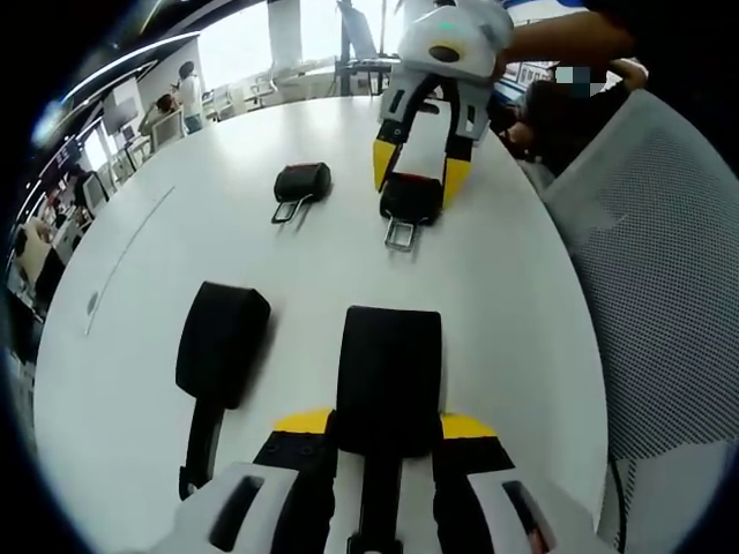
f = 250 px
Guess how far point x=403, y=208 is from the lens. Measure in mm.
192
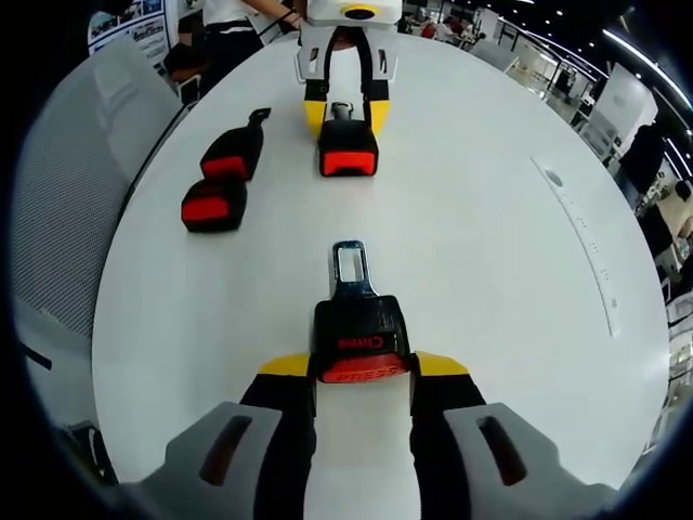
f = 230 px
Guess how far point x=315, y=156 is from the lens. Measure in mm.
213
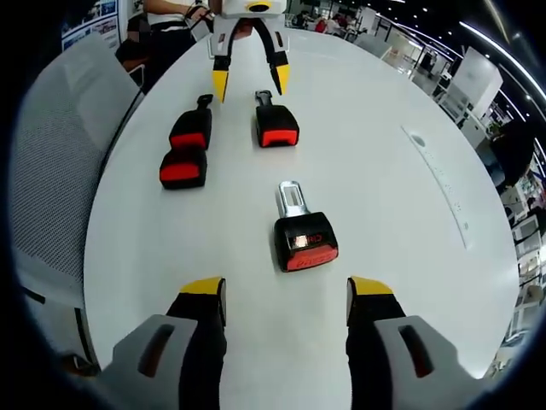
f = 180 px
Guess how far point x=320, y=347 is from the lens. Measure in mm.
122
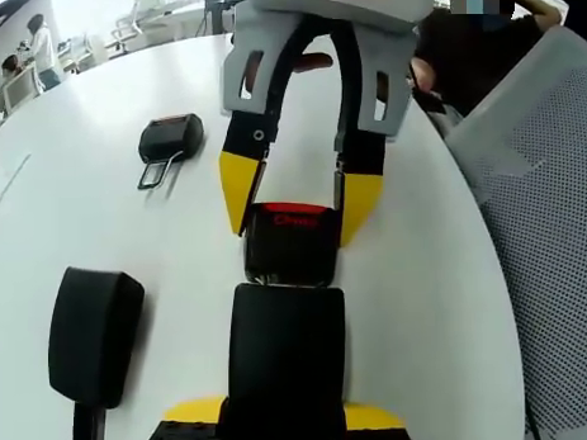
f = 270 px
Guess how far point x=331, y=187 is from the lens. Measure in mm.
197
